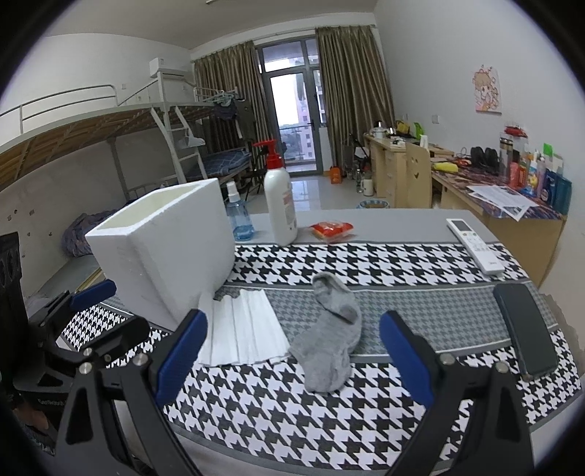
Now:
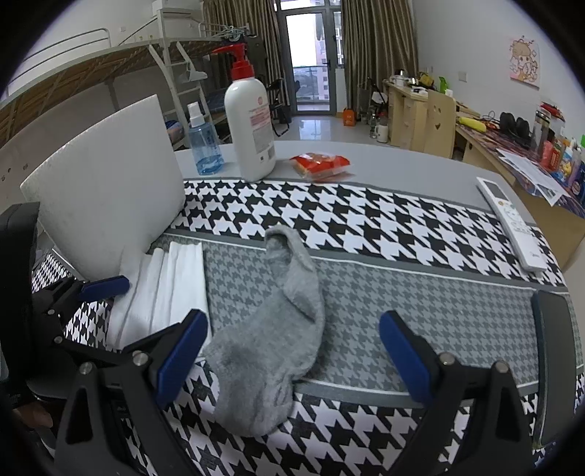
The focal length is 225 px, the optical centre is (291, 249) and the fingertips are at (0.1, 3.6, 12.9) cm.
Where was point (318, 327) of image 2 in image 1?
[357, 325]
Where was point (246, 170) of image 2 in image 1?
[279, 237]
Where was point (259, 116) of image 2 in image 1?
[288, 197]
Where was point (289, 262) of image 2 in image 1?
[329, 293]
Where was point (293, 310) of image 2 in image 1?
[338, 320]
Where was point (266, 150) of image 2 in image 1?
[293, 222]
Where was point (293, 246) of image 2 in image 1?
[335, 281]
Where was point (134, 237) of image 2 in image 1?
[205, 287]
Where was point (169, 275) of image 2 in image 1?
[246, 310]
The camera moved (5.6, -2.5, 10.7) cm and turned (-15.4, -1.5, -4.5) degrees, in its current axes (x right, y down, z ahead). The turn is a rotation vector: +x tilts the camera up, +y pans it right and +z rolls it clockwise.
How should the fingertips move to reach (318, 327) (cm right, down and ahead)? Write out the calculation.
Same point in image 1: (357, 325)
Lens distortion: small
Without the rotation = (357, 325) rotated by (15.4, 1.5, 4.5) degrees = (356, 267)
Disparity in y = 267 - 327 = -60 px
Pixels from centre = 267 - 249 = 18 px
Depth = (focal length * move down - pixels from centre * move ahead) / disparity = (225 * (-2.5) - 18 * 10.7) / (-60) = (-562.5 - 192.6) / (-60) = -755.1 / (-60) = 12.6 cm
Right of the camera ≈ 1.6 cm
Down from the camera ≈ 4.6 cm
Offset = (right, down, depth) - fingertips = (1.6, 4.6, 12.6) - (0.1, 3.6, 12.9) = (1.5, 1.0, -0.3) cm
Between the fingers? yes
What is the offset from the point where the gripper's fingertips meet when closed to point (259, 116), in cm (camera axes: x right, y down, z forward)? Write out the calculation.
Same point in image 1: (288, 197)
Lens distortion: too large to triangulate
Depth ≈ 24.8 cm
Right of the camera ≈ -4.2 cm
Down from the camera ≈ -16.8 cm
Offset = (right, down, depth) - fingertips = (-4.2, -16.8, 24.8) - (0.1, 3.6, 12.9) = (-4.3, -20.4, 11.9) cm
Between the fingers? no
